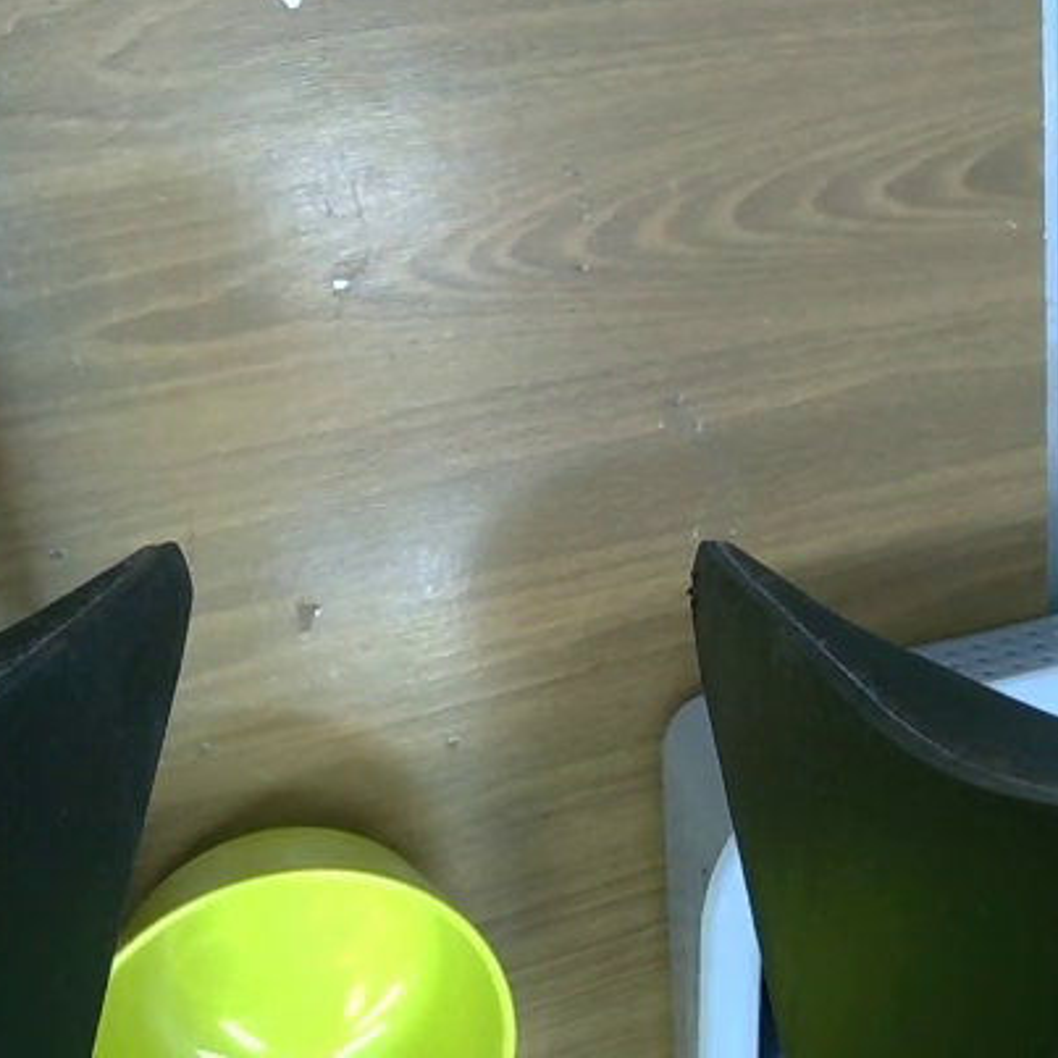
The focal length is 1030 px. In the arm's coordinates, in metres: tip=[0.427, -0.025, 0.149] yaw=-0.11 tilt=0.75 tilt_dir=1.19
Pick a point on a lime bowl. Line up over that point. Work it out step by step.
Lime bowl: pixel (313, 967)
Going straight down, the gripper lands at: (333, 436)
Offset right in the picture ≈ -0.011 m
Offset up in the picture ≈ -0.154 m
Picture right, in the arm's axes = (cos(yaw), sin(yaw)) = (cos(-0.11), sin(-0.11)) = (0.994, -0.110)
Picture up, in the arm's axes = (-sin(yaw), cos(yaw)) = (0.110, 0.994)
Move = offset right × picture right + offset up × picture up = -0.011 × (0.994, -0.110) + (-0.154) × (0.110, 0.994) = (-0.028, -0.152) m
Target = tip + move = (0.427, -0.025) + (-0.028, -0.152) = (0.399, -0.177) m
Length of the move = √((-0.028)² + (-0.152)²) = 0.155 m
Lined up to begin with (within 0.02 m)? 0.155 ≥ 0.02, so no
